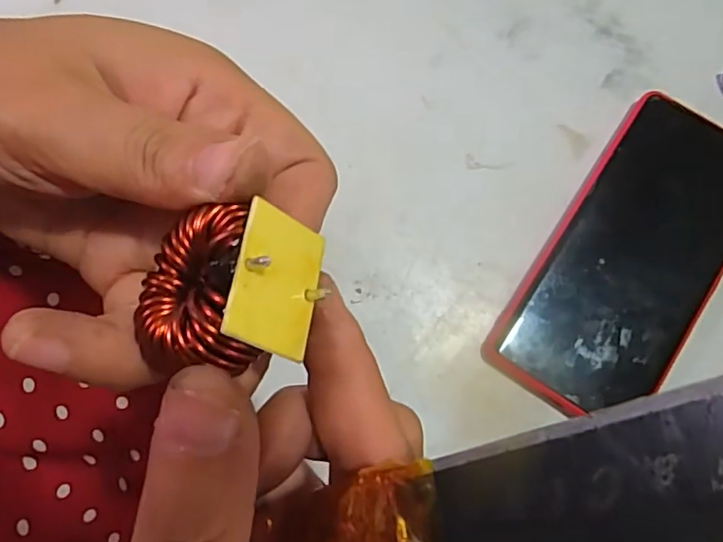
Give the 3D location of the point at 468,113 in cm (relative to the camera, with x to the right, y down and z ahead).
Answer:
(5.6, -8.3, 30.2)

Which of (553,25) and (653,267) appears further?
(553,25)

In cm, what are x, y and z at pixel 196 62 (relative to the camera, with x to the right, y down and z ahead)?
(-4.0, -5.0, 13.7)

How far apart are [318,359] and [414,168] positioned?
19.6cm

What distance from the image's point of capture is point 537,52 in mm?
312

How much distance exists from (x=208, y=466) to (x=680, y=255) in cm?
26.2

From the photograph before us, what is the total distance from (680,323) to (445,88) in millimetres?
166

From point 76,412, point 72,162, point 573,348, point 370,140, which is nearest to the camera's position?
point 72,162

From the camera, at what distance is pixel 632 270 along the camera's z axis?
0.28 metres

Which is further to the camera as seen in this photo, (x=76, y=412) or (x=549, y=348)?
(x=76, y=412)

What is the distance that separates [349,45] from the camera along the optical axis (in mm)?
319

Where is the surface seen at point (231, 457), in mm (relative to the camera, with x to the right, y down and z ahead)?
(-22, 31, 95)

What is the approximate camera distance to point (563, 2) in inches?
12.49

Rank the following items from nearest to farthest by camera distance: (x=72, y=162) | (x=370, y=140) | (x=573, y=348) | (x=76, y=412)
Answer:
1. (x=72, y=162)
2. (x=573, y=348)
3. (x=370, y=140)
4. (x=76, y=412)

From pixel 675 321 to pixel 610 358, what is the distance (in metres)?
0.04

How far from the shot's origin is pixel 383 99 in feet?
1.02

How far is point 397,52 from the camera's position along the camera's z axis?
0.32m

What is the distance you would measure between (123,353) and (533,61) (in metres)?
0.27

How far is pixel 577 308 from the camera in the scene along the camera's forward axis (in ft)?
0.90

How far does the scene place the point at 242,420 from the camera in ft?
0.31

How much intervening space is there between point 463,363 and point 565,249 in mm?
74

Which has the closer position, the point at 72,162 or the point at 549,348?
the point at 72,162

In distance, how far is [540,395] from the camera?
27.1cm
